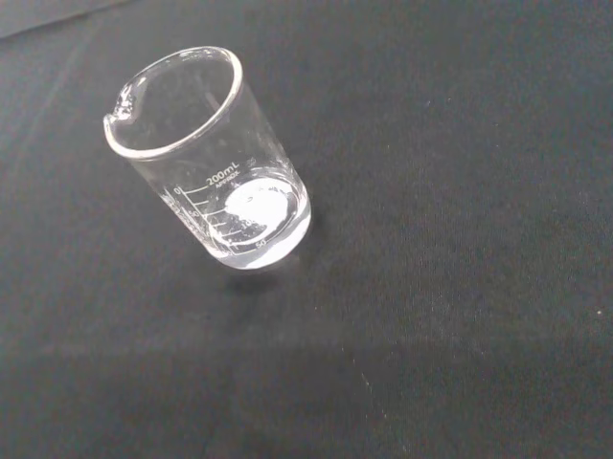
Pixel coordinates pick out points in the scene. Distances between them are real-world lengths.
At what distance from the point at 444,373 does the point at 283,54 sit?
0.265 m

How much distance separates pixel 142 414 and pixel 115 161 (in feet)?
0.649

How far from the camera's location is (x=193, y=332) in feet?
1.003

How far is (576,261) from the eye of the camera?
256 mm

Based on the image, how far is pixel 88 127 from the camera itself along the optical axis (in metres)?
0.453

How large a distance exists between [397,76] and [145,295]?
0.202m

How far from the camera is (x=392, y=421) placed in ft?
0.800

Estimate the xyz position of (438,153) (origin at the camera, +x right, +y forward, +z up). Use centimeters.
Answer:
(7.0, 31.8, 4.2)

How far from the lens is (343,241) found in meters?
0.306

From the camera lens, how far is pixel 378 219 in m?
0.307

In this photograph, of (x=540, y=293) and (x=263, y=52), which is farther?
(x=263, y=52)

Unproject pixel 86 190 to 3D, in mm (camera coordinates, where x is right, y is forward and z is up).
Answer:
(-154, 408, 28)

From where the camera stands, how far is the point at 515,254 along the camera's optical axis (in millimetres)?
268

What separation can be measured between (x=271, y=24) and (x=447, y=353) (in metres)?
0.301

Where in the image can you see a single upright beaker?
(215, 182)

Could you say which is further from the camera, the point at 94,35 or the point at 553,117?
the point at 94,35

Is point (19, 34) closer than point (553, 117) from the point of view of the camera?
No

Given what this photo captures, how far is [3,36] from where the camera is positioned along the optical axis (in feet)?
1.995
